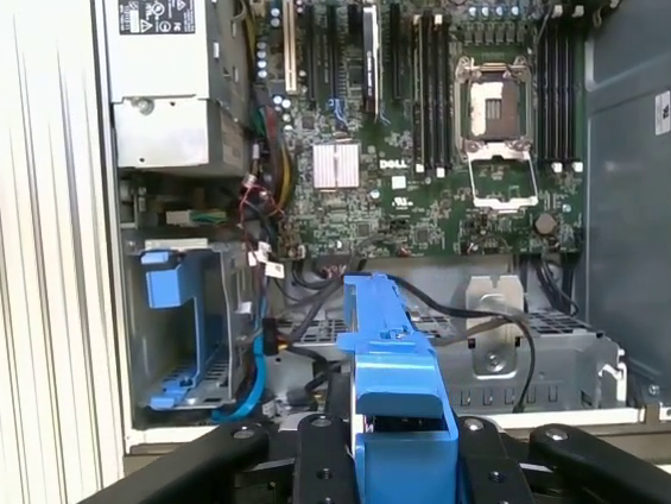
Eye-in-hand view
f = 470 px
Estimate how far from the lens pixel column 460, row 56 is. 46.2 centimetres.
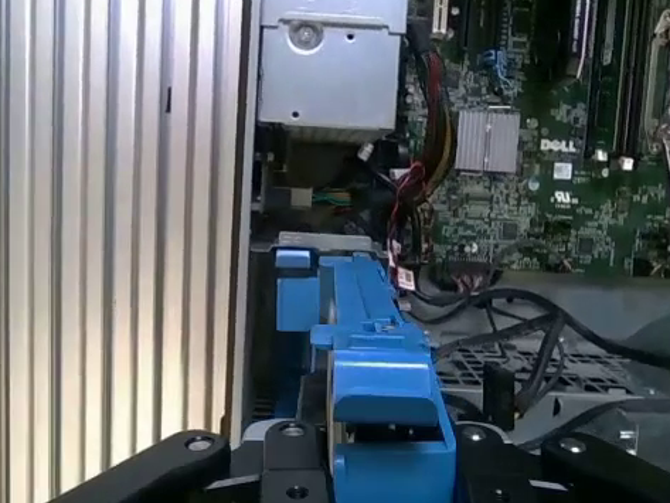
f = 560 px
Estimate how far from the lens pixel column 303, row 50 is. 25.8 centimetres.
